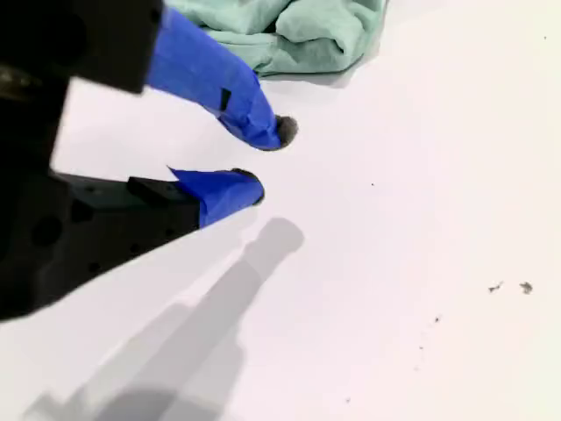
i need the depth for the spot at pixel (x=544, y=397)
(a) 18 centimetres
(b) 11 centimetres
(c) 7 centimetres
c
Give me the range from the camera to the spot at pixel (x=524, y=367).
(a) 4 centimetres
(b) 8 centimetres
b
